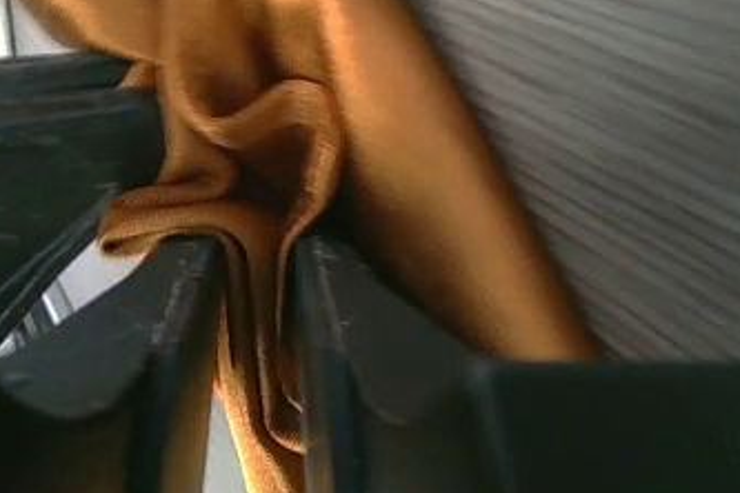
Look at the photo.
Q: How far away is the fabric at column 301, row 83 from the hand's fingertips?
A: I estimate 3.6 centimetres.
